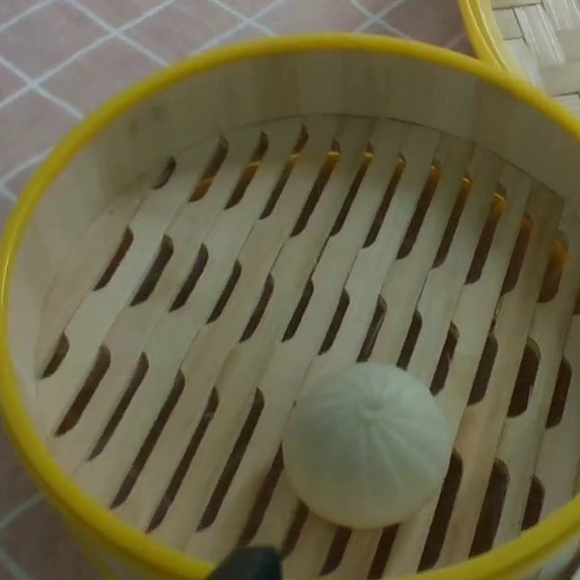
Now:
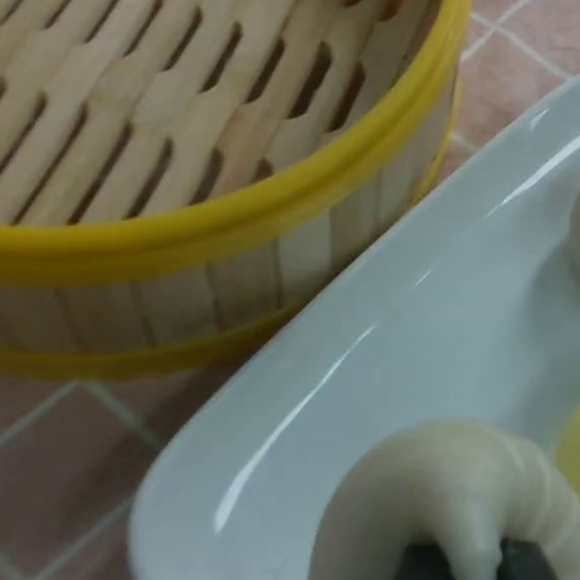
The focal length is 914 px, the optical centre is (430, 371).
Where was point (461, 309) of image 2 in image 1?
out of view
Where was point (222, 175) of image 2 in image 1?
[463, 479]
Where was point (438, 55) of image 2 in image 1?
out of view
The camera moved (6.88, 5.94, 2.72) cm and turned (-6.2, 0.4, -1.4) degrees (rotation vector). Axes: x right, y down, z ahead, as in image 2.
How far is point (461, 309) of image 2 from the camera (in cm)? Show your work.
In image 1: out of view, so can't triangulate
Estimated depth ≈ 27.6 cm
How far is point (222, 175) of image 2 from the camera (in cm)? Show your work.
In image 1: (463, 479)
Lens distortion: small
Without the rotation = (463, 479) rotated by (6.2, -0.4, 1.4) degrees = (455, 380)
Shift in x = 455 - 222 = 233 px
Pixels from centre = 455 - 430 = 25 px
Depth = (focal length · move right - pixels from centre · move ahead) / shift = (914 · 6.88 - 25 · 2.72) / 233 = (6288.32 - 68) / 233 = 6220.32 / 233 = 26.7 cm
